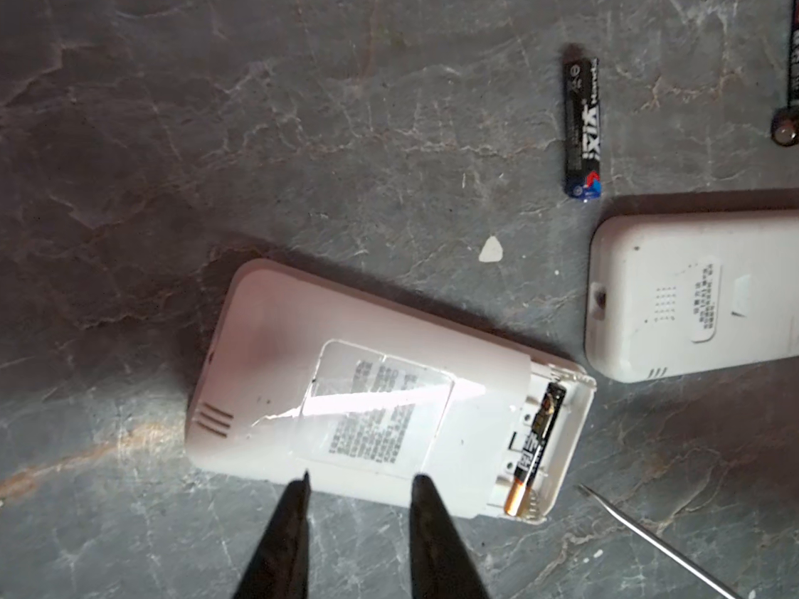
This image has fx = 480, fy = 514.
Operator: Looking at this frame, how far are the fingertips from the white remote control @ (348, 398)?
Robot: I'd put it at 0.039 meters.
